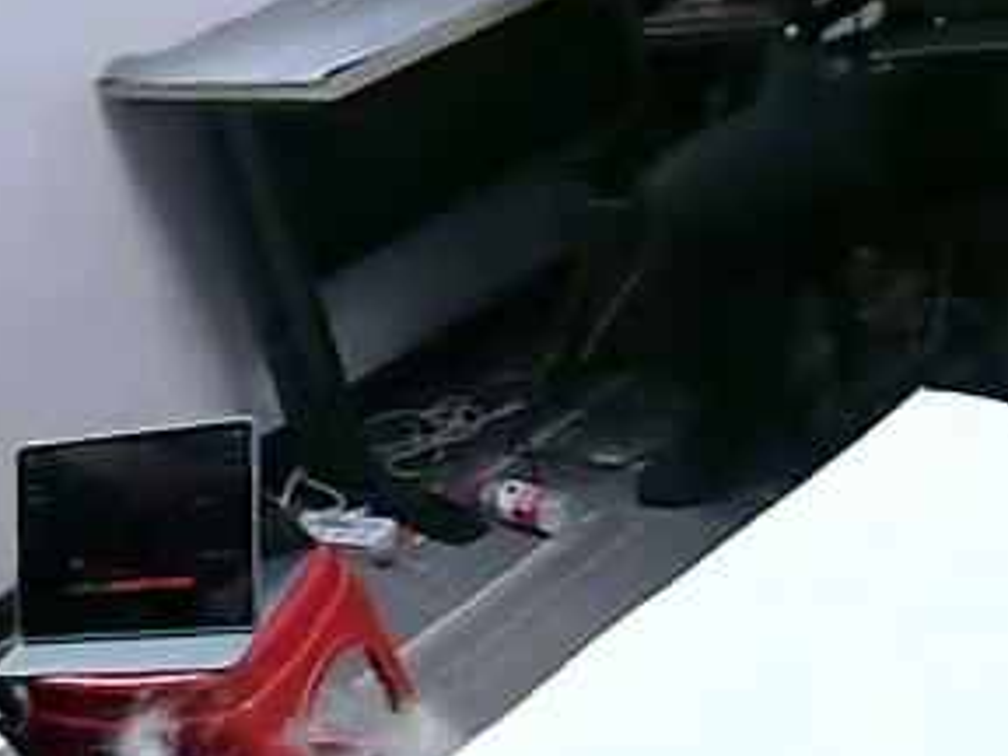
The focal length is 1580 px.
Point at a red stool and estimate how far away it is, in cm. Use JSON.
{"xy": [243, 715], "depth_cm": 133.5}
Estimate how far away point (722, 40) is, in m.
1.935
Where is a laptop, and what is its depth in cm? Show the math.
Pixel: (141, 523)
Edges: (127, 435), (127, 673)
Span in pixels = 673 − 435 = 238 px
Actual span ≈ 21.3 cm
Depth = focal length × actual span ÷ span in pixels = 1580 × 21.3 ÷ 238 = 141.4 cm
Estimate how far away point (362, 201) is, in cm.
237.1
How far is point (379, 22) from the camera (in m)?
2.058
